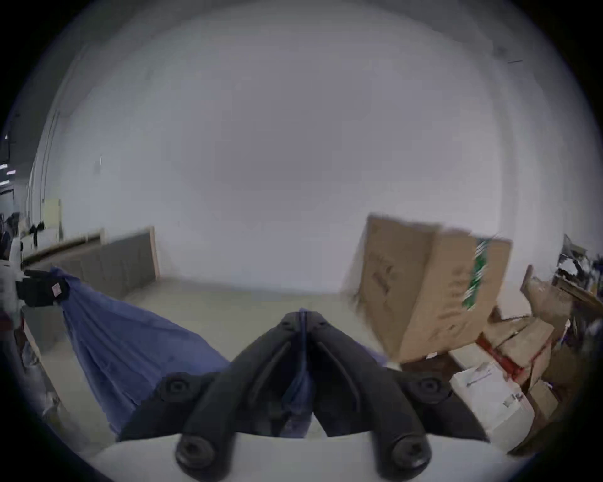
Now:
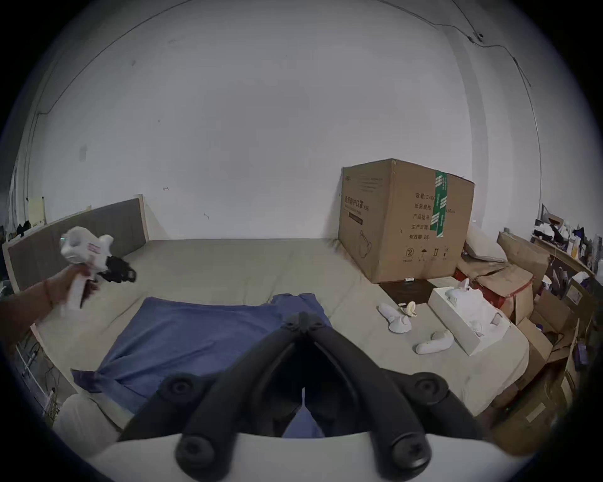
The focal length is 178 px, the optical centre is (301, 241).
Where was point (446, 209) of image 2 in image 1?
[481, 281]
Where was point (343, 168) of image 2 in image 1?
[370, 217]
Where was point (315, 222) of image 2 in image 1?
[335, 275]
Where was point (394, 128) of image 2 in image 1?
[425, 168]
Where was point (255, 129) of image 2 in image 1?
[272, 169]
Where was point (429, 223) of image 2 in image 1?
[462, 299]
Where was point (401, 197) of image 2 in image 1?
[438, 277]
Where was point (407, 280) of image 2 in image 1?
[429, 356]
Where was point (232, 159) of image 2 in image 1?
[247, 202]
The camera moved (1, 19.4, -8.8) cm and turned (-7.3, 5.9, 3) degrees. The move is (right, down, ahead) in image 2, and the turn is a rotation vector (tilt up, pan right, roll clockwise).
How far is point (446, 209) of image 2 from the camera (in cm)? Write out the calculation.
Same point in image 1: (481, 281)
Lens distortion: too large to triangulate
Depth by eye: about 60.0 cm
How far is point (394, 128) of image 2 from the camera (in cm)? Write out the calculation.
Same point in image 1: (425, 168)
Lens distortion: too large to triangulate
Depth by eye: about 102.7 cm
